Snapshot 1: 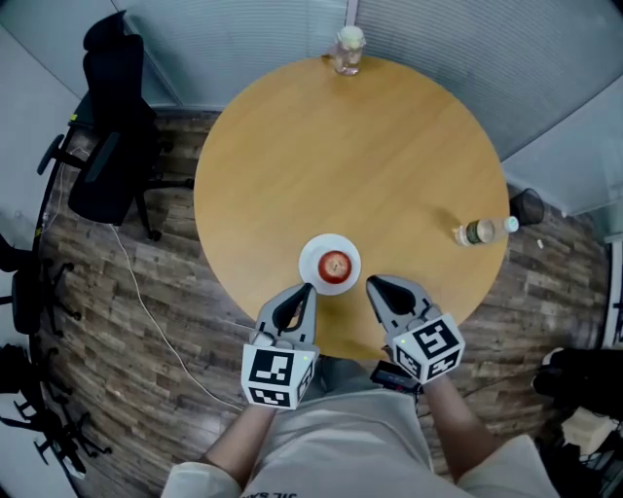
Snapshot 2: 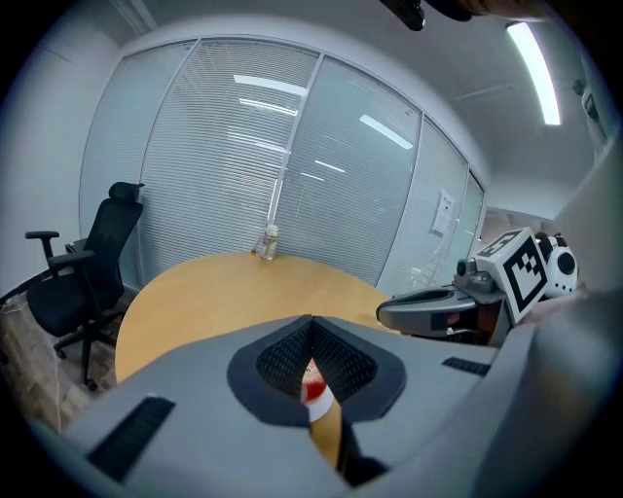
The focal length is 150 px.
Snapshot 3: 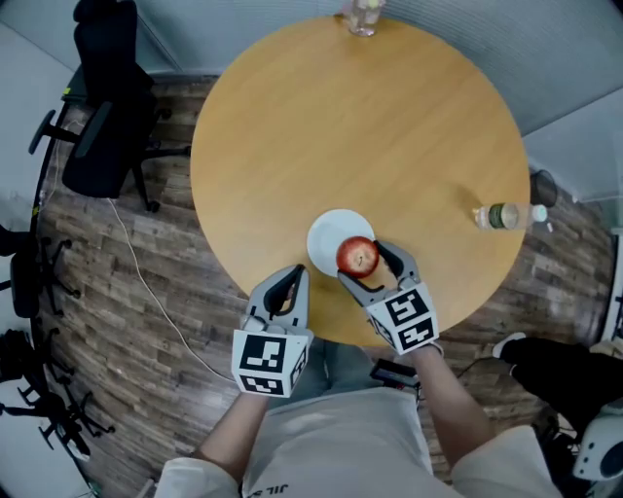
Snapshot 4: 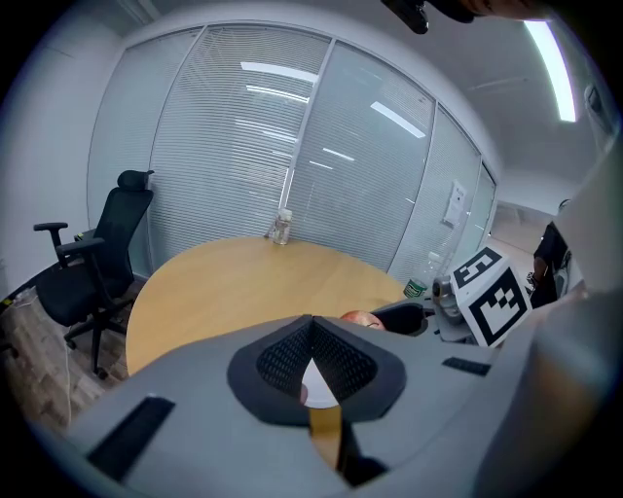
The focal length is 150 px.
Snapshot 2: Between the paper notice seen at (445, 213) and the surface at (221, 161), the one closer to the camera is the surface at (221, 161).
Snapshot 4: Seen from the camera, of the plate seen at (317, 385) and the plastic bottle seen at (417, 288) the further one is the plastic bottle.
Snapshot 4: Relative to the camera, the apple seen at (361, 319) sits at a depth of 16.9 cm.
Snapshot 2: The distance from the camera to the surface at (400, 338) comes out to 6.3 cm.
